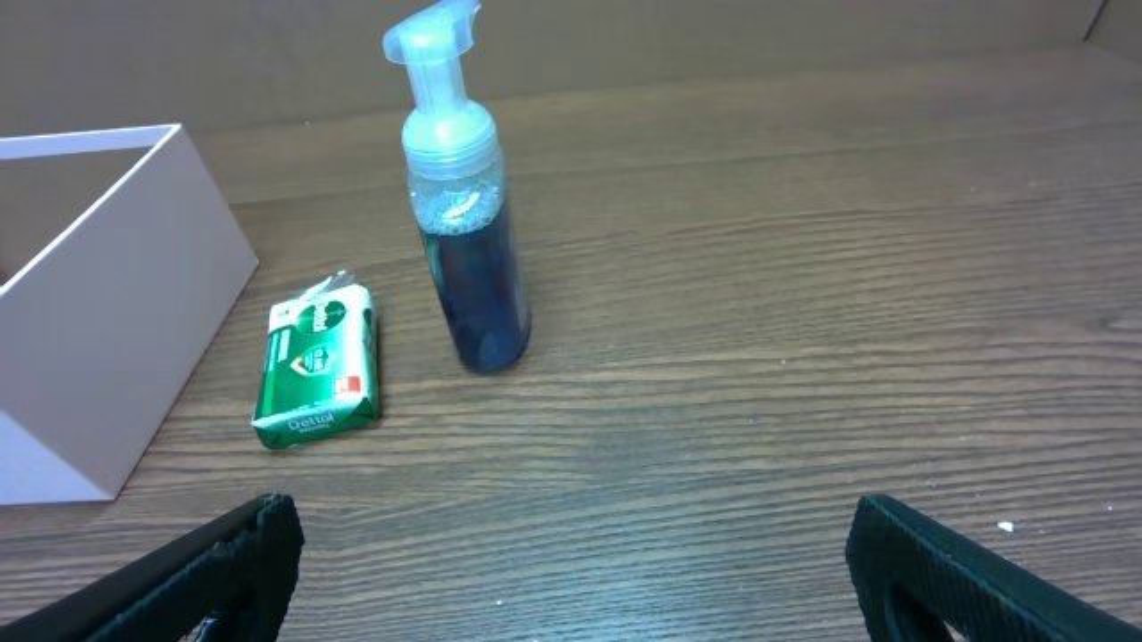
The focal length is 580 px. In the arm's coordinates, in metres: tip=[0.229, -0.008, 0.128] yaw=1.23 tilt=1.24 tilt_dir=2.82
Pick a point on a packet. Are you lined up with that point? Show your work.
Packet: pixel (318, 366)
Going straight down, the gripper lands: below the picture
Error right in the picture ≈ -0.131 m
Error up in the picture ≈ 0.146 m
Picture right, in the arm's axes = (cos(yaw), sin(yaw)) = (cos(1.23), sin(1.23)) = (0.334, 0.942)
Picture up, in the arm's axes = (-sin(yaw), cos(yaw)) = (-0.942, 0.334)
Move = error right × picture right + error up × picture up = -0.131 × (0.334, 0.942) + 0.146 × (-0.942, 0.334) = (-0.181, -0.075) m
Goal = tip + move = (0.229, -0.008) + (-0.181, -0.075) = (0.048, -0.083) m
Length of the move = √((-0.181)² + (-0.075)²) = 0.196 m
Lined up (within 0.02 m)? 0.196 ≥ 0.02, so no
